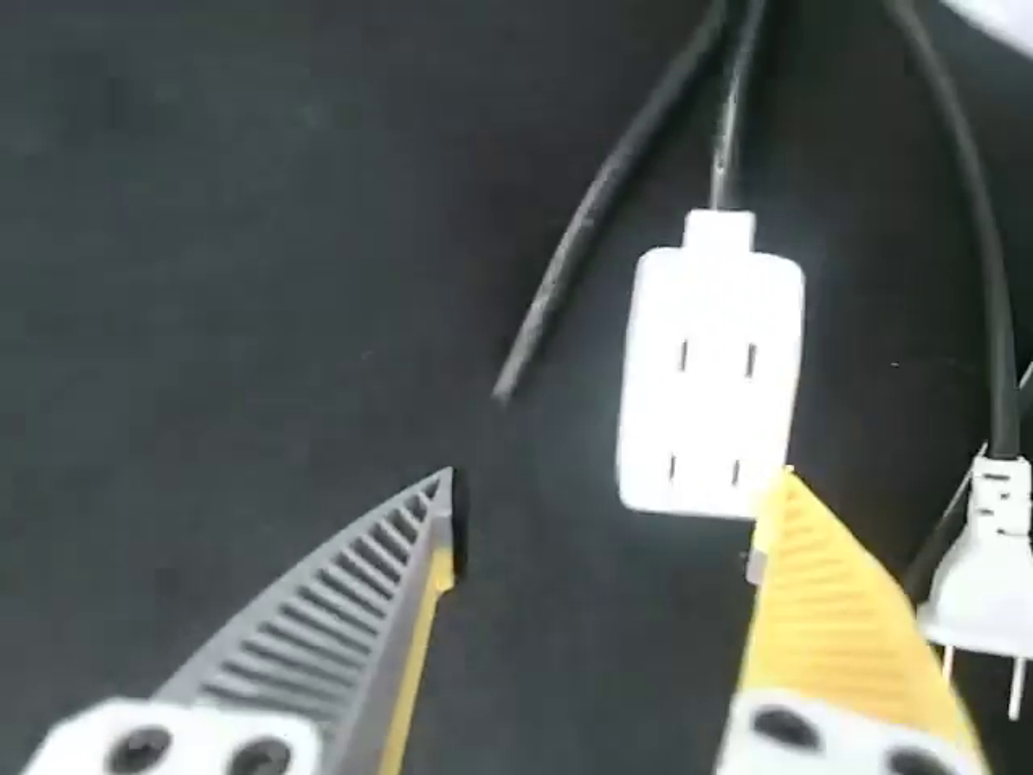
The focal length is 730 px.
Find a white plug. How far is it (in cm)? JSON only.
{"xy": [715, 326], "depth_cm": 13.5}
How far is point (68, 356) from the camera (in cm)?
16.7
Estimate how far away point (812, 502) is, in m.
0.112
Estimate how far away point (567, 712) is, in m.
0.174
